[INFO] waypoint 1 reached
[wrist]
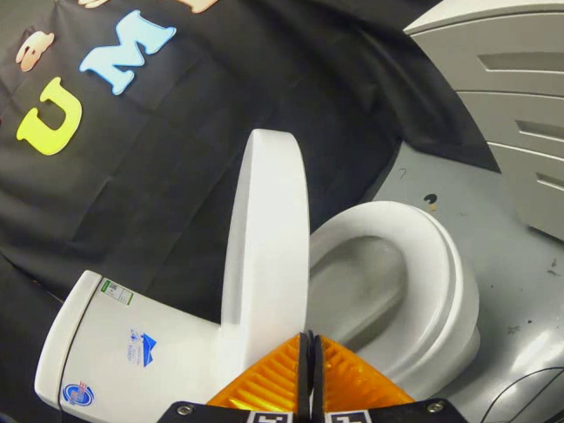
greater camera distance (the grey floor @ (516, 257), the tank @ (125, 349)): The grey floor
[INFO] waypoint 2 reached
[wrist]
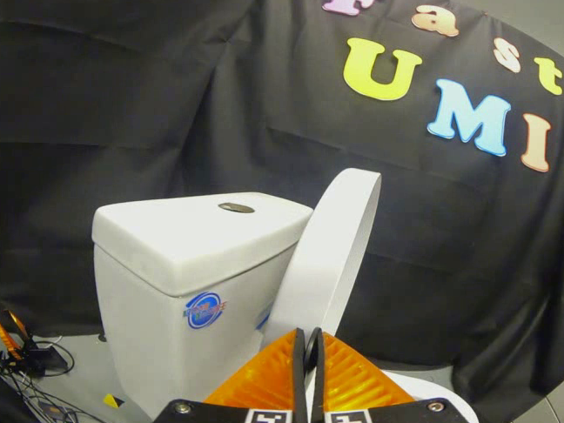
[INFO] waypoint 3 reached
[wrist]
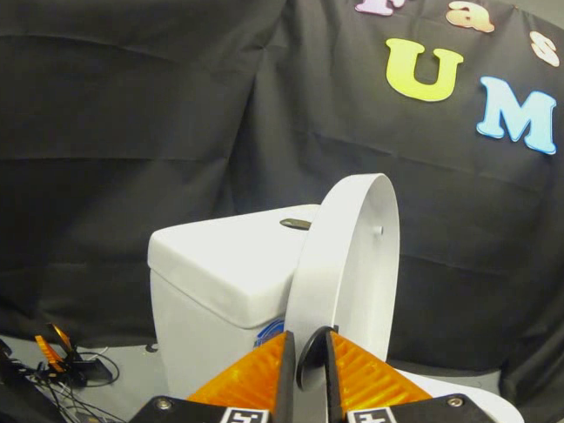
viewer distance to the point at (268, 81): 42 inches
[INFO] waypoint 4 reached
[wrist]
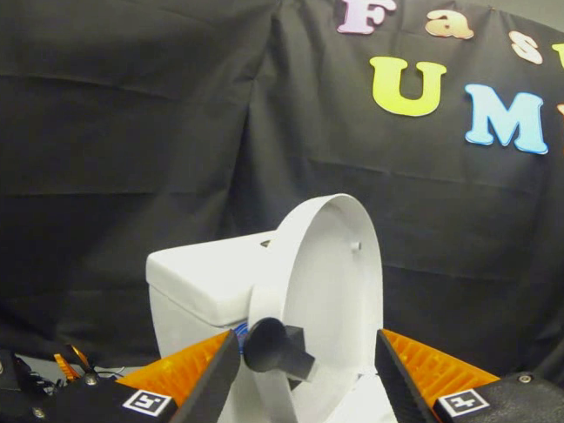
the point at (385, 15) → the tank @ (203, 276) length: 62 inches
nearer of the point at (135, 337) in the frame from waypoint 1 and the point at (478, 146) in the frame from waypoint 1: The point at (135, 337) in the frame from waypoint 1
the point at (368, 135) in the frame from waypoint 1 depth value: 48 inches
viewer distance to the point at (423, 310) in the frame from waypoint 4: 39 inches
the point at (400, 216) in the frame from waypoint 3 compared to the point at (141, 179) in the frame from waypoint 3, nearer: The point at (141, 179) in the frame from waypoint 3
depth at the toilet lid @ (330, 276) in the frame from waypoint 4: 16 inches
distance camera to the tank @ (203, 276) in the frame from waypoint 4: 10 inches
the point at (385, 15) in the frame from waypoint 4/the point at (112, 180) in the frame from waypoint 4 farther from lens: The point at (385, 15) in the frame from waypoint 4
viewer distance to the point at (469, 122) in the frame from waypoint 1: 34 inches
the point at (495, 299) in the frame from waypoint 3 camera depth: 35 inches
